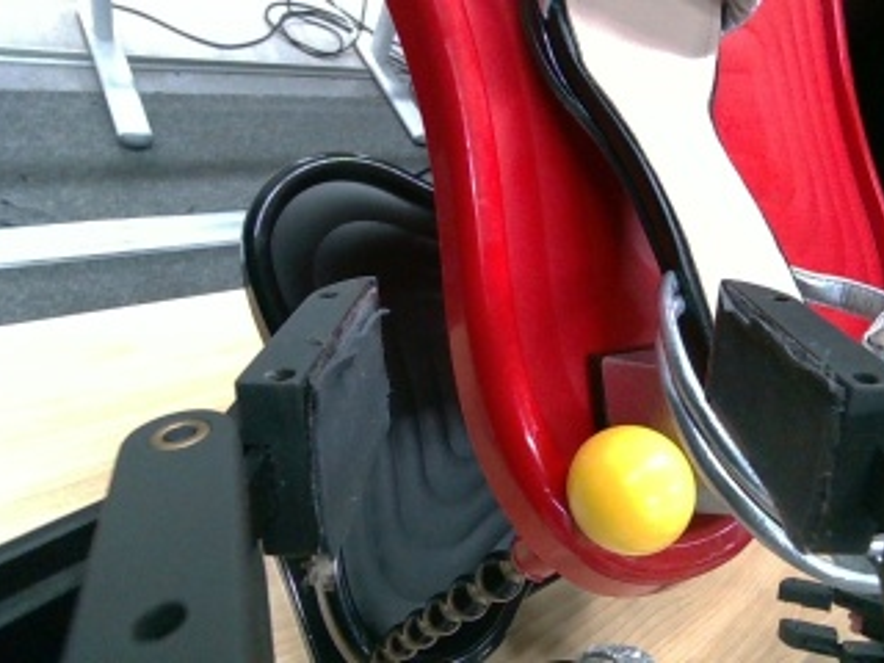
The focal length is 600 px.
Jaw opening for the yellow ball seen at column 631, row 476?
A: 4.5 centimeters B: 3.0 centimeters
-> B: 3.0 centimeters
